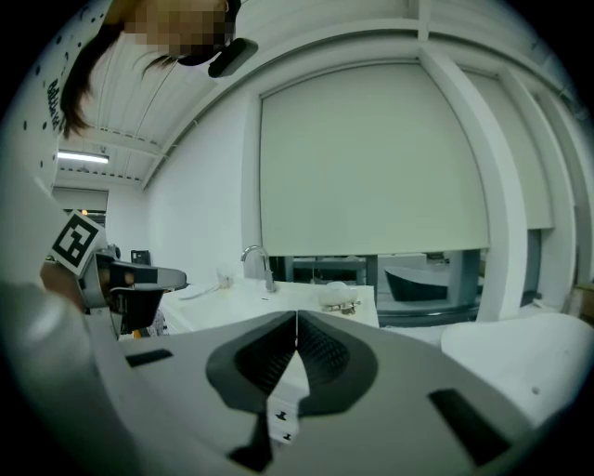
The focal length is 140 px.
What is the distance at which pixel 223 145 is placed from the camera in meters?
0.99

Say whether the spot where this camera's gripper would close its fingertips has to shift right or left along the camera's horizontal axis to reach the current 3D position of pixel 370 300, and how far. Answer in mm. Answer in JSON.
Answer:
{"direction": "right", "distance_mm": 308}

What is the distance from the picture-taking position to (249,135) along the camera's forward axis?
37.14 inches

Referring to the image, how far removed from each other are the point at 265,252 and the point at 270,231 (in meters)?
0.32

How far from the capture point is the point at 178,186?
53.47 inches

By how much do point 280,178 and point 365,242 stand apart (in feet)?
2.36

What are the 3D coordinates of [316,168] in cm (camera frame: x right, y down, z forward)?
(11.8, -47.0, 85.3)

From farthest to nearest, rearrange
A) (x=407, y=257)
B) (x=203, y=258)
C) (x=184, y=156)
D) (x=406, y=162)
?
(x=407, y=257)
(x=184, y=156)
(x=203, y=258)
(x=406, y=162)

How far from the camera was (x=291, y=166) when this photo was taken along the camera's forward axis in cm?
92.3

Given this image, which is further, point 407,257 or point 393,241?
point 407,257

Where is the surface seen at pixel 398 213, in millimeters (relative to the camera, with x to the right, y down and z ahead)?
(554, -150, 668)

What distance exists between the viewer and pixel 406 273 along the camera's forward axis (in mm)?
1251

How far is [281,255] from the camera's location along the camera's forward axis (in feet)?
3.19

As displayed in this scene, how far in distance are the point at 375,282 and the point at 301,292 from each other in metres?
0.45

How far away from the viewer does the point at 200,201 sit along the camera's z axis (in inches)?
43.80

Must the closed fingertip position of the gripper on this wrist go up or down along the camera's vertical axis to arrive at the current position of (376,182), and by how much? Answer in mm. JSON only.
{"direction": "up", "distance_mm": 386}

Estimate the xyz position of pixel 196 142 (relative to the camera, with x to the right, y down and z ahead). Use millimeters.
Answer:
(-1184, -1141, 1221)

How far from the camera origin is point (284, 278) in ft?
4.33

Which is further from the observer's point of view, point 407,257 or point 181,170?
point 407,257

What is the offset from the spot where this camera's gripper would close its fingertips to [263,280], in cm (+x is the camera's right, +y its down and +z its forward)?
(-21.2, 19.6, 74.2)

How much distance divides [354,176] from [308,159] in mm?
330

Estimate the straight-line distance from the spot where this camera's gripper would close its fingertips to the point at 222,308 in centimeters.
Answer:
72.1

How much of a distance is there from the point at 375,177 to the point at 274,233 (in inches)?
29.59

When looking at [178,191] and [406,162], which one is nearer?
[406,162]

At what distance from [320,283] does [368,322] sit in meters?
0.71

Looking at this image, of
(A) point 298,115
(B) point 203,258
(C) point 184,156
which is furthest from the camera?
(C) point 184,156

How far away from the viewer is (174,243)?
1398 mm
